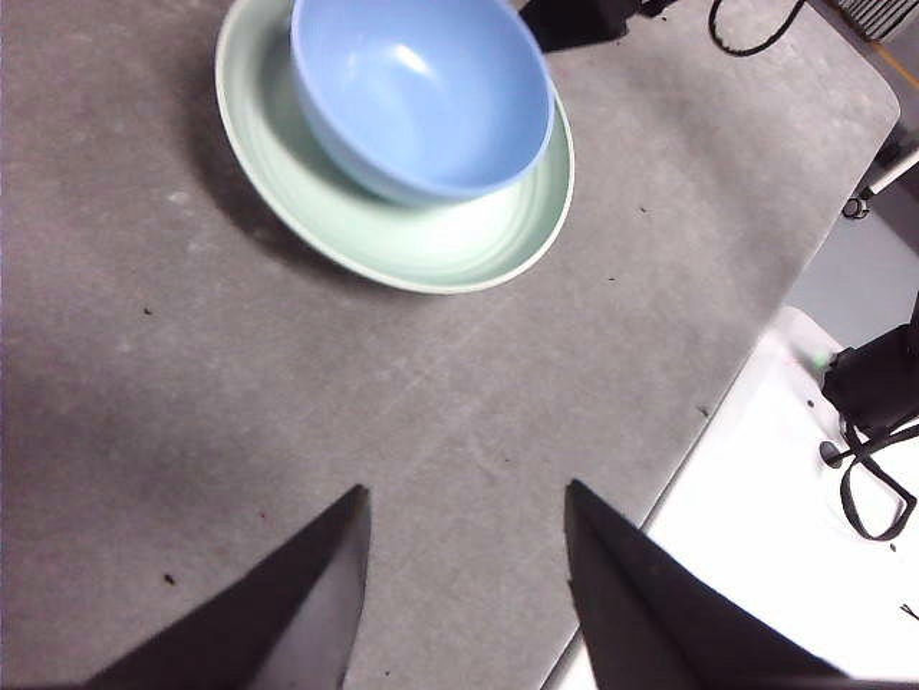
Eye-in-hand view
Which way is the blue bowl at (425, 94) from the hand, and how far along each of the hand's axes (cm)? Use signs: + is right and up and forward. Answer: (-2.9, +7.5, +34.0)
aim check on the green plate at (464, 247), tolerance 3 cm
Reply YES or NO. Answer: YES
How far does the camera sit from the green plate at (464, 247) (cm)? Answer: 40.2
